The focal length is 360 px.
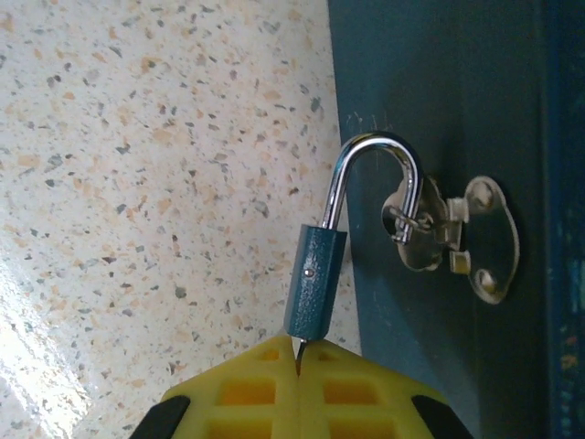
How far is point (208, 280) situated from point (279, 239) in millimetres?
26

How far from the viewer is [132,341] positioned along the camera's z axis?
0.356ft

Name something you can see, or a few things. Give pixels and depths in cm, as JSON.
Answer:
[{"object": "polished chrome shackle", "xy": [375, 144], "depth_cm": 7.4}, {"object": "metal key", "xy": [299, 346], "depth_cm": 8.4}, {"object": "padlock", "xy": [315, 284], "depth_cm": 7.8}]

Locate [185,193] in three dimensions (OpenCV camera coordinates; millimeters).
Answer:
(-33, -9, 109)

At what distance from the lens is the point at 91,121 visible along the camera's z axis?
99mm

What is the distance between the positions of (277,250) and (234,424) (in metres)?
0.065

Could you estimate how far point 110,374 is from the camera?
0.353 feet

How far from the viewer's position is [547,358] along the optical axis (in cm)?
4.8

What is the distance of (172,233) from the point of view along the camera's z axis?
109 millimetres

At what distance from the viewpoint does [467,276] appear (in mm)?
64

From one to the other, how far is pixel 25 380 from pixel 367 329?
0.340ft

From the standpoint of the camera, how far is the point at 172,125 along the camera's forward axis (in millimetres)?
106

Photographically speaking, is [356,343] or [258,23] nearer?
[258,23]

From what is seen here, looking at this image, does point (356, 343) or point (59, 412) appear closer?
point (59, 412)

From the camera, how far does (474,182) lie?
0.060 m

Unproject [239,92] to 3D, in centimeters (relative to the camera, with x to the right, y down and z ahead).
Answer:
(-1.7, -4.0, 11.1)

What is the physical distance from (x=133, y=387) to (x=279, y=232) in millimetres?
66

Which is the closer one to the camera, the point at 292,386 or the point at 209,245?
the point at 292,386
